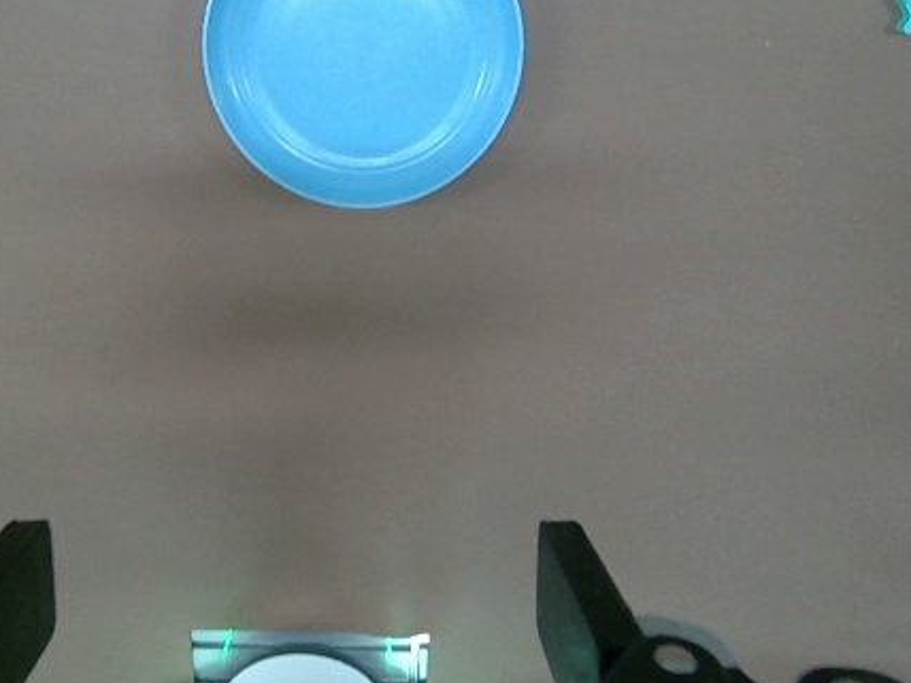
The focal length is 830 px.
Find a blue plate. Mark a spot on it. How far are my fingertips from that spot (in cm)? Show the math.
Where the fingertips would meet: pixel (297, 537), depth ≈ 16.4 cm
Blue plate: pixel (365, 20), depth ≈ 51.7 cm
Forward = object depth - fingertip depth = 51.7 - 16.4 = 35.3 cm
Right of the fingertips ≈ 2.0 cm
Down from the fingertips ≈ -19.1 cm
Straight-line distance = √(forward² + right² + down²) = √(35.3² + 2.0² + (-19.1)²) = 40.2 cm
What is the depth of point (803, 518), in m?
0.629
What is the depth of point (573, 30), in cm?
52.3
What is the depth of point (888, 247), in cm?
56.4
